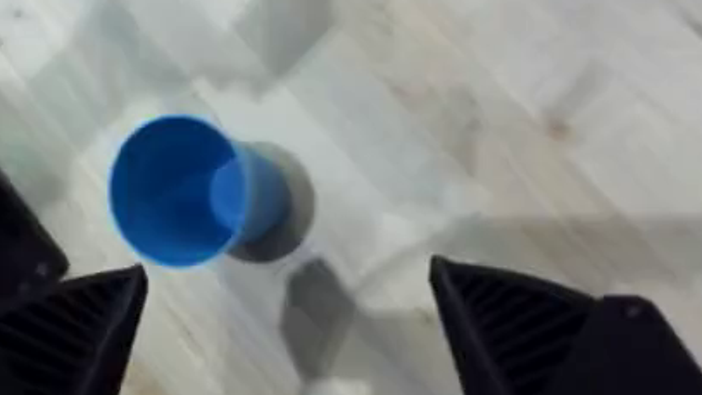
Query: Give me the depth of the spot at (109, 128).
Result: Roughly 421 mm
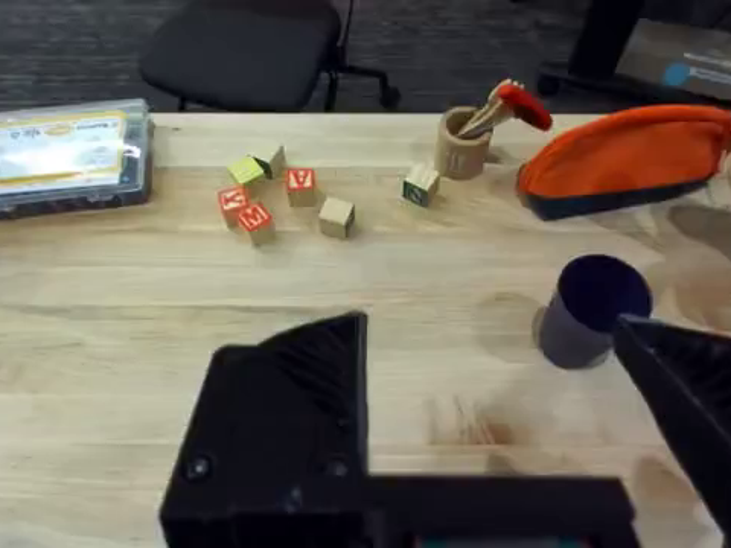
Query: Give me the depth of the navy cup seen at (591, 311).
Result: Roughly 512 mm
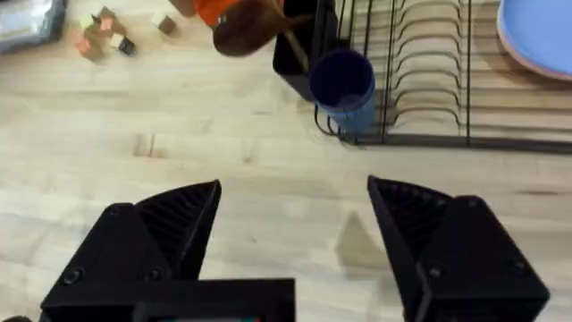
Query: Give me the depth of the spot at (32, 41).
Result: Roughly 771 mm
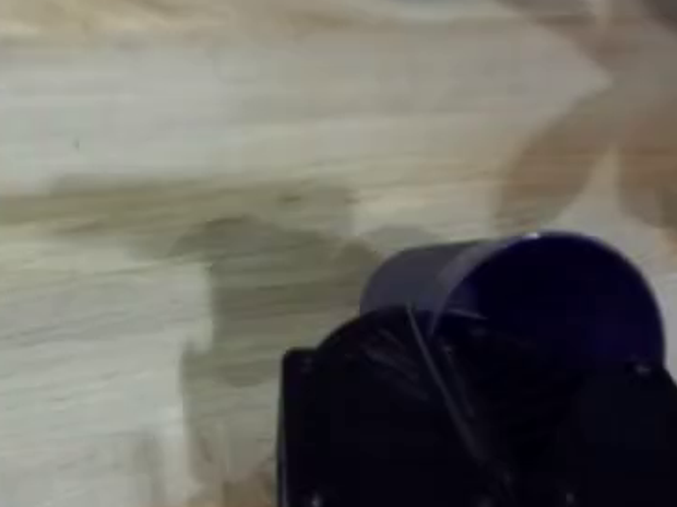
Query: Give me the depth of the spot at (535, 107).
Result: Roughly 362 mm
